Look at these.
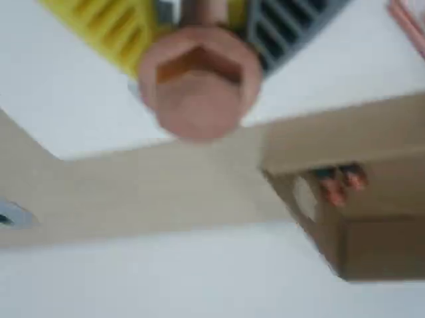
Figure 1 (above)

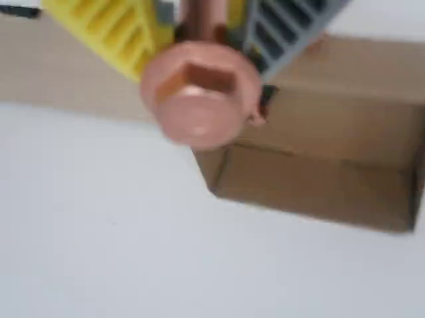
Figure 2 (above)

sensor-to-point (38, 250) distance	455mm
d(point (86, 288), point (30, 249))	104mm
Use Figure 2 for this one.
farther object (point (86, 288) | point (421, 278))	Point (86, 288)
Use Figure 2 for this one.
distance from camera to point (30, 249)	457mm
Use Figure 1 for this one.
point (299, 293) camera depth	397mm
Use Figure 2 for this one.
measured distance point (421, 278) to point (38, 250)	527mm
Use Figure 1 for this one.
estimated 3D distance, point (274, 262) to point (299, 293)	50mm
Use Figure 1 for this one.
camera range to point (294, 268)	400mm
